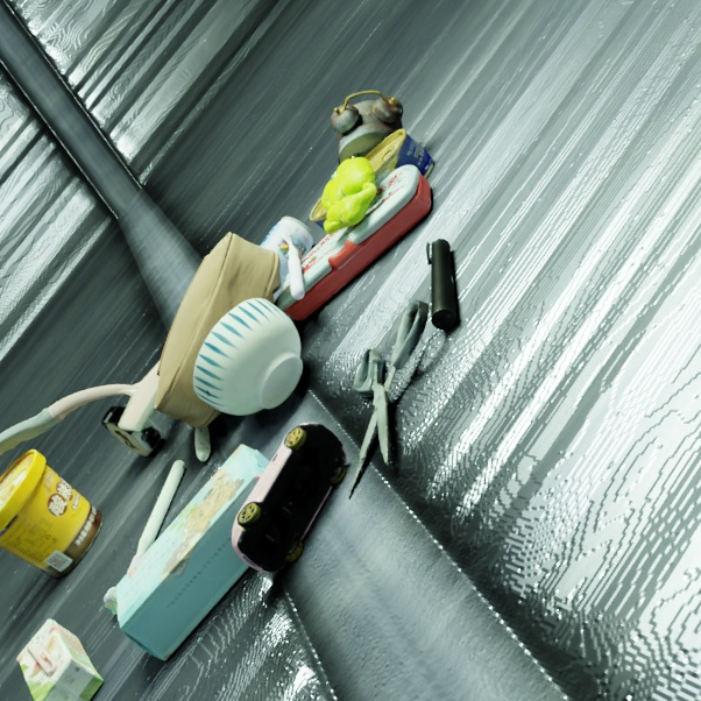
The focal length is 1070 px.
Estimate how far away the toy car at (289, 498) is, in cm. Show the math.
Edge pixels: (328, 427), (250, 567)
Real size ≈ 12.3 cm
Apparent size = √((328 − 250)² + (567 − 427)²) = 160 px
Distance from the camera = focal length × real size / apparent size = 1070 × 12.3 / 160 = 82.3 cm
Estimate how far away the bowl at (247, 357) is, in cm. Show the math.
Edge pixels: (247, 299), (247, 415)
Real size ≈ 11.2 cm
Apparent size = 415 − 299 = 116 px
Distance from the camera = focal length × real size / apparent size = 1070 × 11.2 / 116 = 103.3 cm
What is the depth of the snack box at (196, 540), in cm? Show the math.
Edge pixels: (269, 461), (120, 628)
Real size ≈ 18.5 cm
Apparent size = √((269 − 120)² + (628 − 461)²) = 224 px
Distance from the camera = focal length × real size / apparent size = 1070 × 18.5 / 224 = 88.4 cm
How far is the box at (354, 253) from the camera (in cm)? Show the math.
Edge pixels: (285, 312), (425, 177)
Real size ≈ 20.4 cm
Apparent size = √((425 − 285)² + (312 − 177)²) = 194 px
Distance from the camera = focal length × real size / apparent size = 1070 × 20.4 / 194 = 112.5 cm
